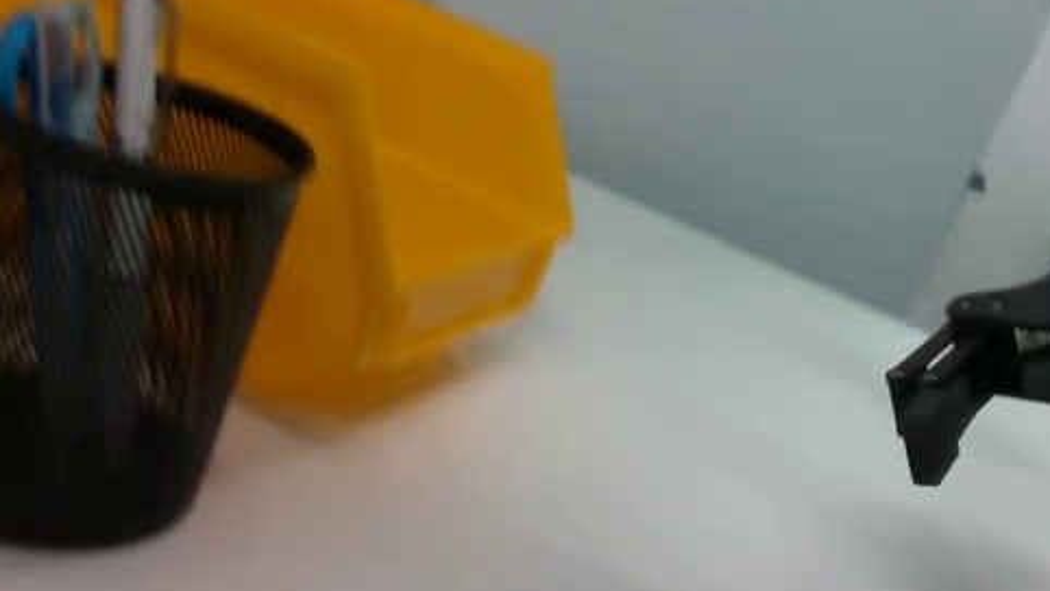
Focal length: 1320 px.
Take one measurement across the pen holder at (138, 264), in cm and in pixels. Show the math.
Physical size ≈ 10.6 cm
Opposite edges: (156, 140), (156, 531)
Apparent size = 531 − 140 = 391 px
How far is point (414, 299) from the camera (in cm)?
42.7
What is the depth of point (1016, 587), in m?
0.524
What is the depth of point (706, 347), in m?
0.650
